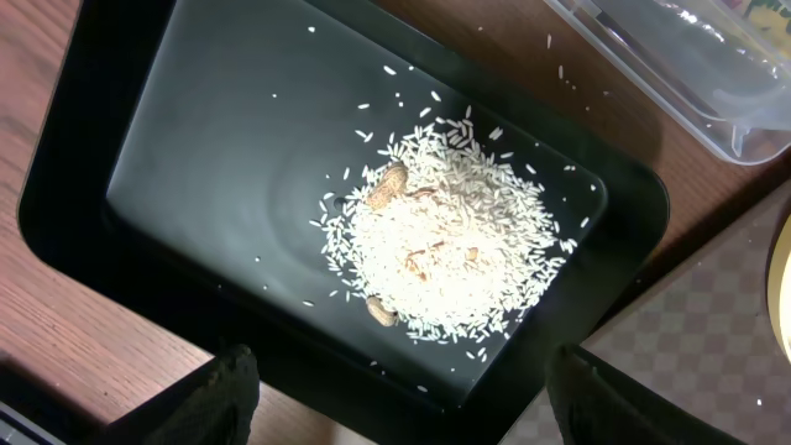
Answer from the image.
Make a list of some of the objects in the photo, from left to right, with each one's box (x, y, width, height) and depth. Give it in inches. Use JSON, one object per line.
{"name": "black tray", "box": [20, 0, 647, 444], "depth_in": 8.9}
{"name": "white rice pile", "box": [323, 117, 242, 225], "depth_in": 8.4}
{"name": "gray checkered placemat", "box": [503, 184, 288, 261], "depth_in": 8.8}
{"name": "clear plastic container", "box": [545, 0, 246, 164], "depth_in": 7.3}

